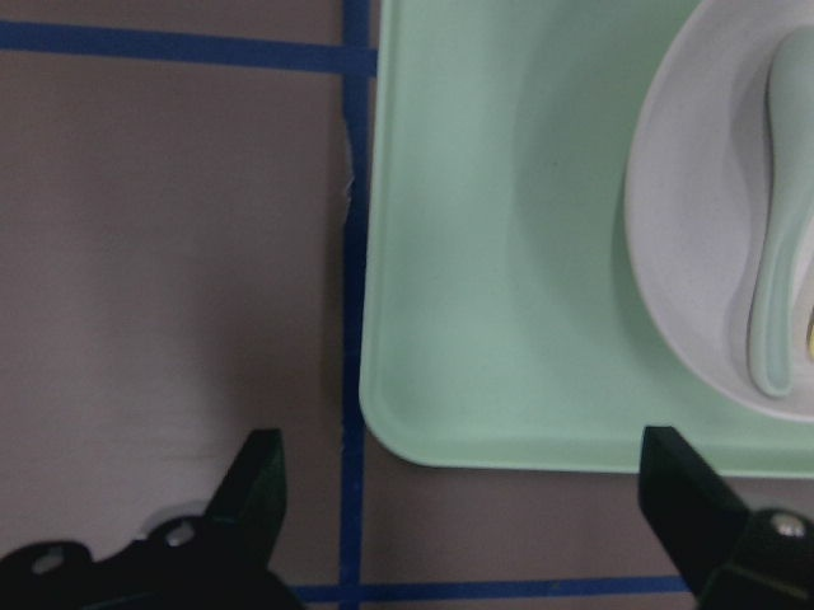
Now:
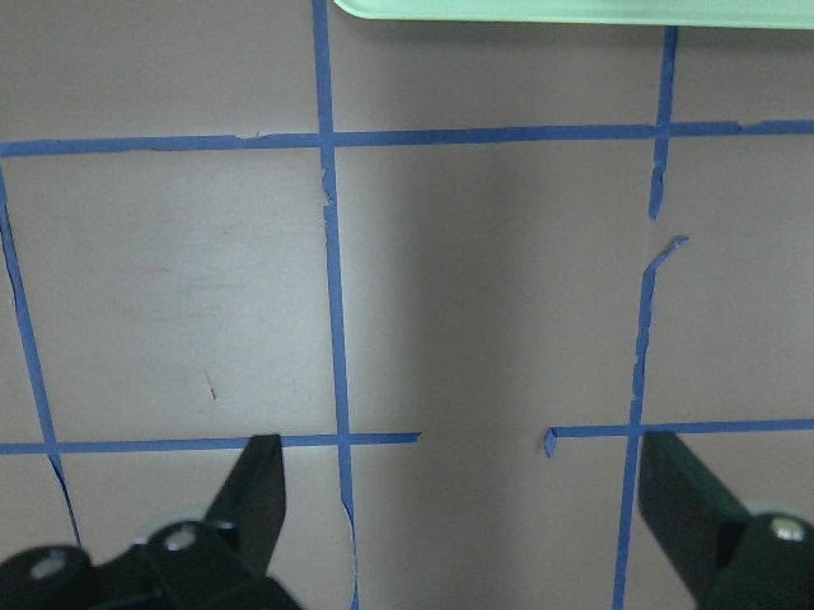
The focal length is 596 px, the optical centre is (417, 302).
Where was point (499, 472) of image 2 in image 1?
out of view
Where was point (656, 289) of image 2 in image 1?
out of view
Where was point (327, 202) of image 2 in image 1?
out of view
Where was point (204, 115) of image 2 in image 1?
hidden
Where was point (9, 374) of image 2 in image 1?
out of view
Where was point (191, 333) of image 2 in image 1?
out of view
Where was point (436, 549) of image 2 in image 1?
out of view
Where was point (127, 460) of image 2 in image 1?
out of view
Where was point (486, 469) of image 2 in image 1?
out of view
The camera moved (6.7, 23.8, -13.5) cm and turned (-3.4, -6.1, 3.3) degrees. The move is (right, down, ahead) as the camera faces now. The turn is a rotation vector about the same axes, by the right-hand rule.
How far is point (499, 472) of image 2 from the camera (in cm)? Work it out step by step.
Same point in image 1: out of view, so can't triangulate
Depth by eye ≈ 49.7 cm
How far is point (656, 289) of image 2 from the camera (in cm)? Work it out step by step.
Same point in image 1: out of view, so can't triangulate
Depth by eye ≈ 45.4 cm
